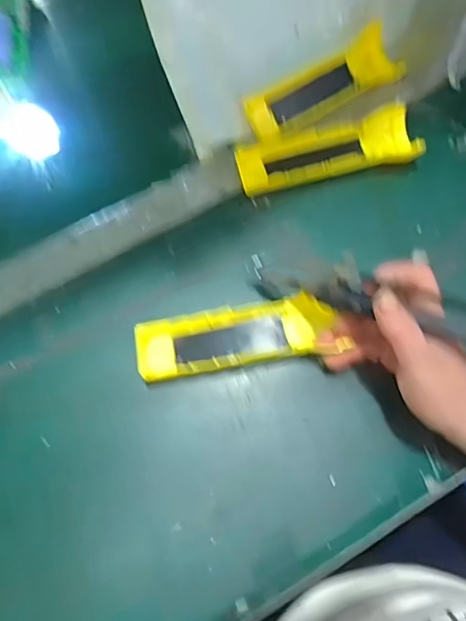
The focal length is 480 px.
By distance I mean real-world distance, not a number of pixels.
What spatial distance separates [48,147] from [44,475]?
0.975 ft

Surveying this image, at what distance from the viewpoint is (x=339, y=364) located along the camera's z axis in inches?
14.48

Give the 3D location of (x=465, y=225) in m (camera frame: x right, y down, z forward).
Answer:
(0.211, -0.077, 0.433)

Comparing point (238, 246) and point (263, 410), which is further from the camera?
point (238, 246)

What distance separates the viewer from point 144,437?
371 mm

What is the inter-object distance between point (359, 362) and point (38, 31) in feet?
1.62

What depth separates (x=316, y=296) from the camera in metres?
0.35

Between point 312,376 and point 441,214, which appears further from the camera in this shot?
point 441,214

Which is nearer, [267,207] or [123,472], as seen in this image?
[123,472]

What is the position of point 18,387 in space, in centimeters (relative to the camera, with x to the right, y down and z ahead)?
(-17.3, 6.2, 38.5)

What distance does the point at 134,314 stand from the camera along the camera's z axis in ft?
1.34

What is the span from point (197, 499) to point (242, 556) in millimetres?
51

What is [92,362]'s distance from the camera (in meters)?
0.39

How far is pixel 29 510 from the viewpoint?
35.6 centimetres

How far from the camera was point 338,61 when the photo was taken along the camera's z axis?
0.49m

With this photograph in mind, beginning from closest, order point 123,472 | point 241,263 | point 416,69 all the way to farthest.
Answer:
point 123,472
point 241,263
point 416,69

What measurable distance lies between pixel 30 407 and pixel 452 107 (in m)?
0.49

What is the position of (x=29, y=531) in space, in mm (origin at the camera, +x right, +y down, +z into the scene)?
(-150, 163, 351)

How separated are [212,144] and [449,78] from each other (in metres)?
0.25

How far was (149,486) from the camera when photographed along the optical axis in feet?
1.18

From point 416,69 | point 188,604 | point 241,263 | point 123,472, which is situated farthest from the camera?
point 416,69

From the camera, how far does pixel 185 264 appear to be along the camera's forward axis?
42.4 cm

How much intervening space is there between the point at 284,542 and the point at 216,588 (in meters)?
0.06
